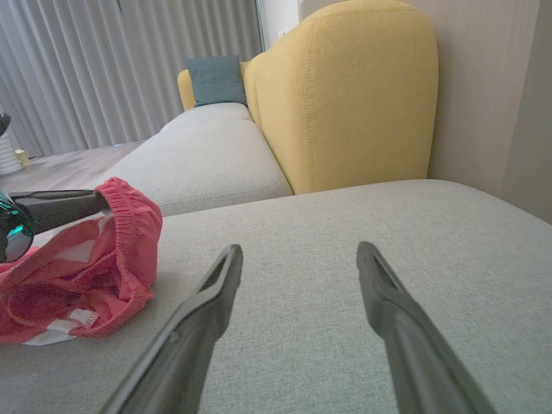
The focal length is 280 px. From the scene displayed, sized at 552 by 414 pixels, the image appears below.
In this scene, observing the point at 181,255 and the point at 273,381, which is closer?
the point at 273,381

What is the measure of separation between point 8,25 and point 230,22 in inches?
89.49

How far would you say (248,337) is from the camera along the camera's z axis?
222 millimetres

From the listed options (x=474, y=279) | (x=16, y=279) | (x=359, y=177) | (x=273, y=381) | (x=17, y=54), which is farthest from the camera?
(x=17, y=54)

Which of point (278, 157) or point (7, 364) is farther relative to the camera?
point (278, 157)

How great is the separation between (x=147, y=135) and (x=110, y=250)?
3.776 meters

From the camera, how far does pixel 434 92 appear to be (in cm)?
57.2

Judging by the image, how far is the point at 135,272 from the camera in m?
0.253

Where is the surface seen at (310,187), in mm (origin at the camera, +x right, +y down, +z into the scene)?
(79, -45, 646)

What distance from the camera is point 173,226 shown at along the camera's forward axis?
0.425 metres

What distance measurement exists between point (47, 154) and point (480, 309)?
4.497 metres

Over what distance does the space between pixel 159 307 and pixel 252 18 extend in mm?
3822

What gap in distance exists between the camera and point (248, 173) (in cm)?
71.8

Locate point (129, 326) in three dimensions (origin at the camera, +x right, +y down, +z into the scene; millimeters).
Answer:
(-129, 105, 248)

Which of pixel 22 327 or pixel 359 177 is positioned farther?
pixel 359 177

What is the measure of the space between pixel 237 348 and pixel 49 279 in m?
0.169

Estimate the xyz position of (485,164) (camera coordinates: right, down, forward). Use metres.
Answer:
(0.391, -0.080, 0.507)

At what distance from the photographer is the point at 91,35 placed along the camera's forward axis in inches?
126.48

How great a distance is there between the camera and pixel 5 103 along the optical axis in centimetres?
331.5

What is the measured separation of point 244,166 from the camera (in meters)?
0.760

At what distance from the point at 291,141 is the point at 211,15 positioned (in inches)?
132.41

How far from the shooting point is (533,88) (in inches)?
16.42

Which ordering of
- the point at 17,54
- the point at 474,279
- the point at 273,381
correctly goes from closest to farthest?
the point at 273,381, the point at 474,279, the point at 17,54
